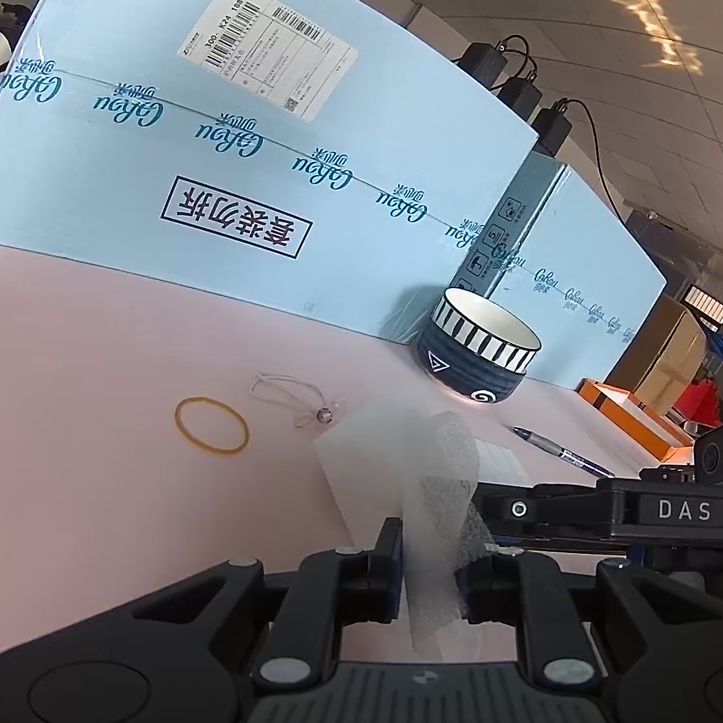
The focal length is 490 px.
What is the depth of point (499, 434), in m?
0.444
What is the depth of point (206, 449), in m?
0.215
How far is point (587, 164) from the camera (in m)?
5.342
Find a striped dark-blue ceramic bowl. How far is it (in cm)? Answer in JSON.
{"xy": [479, 356], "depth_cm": 44.2}
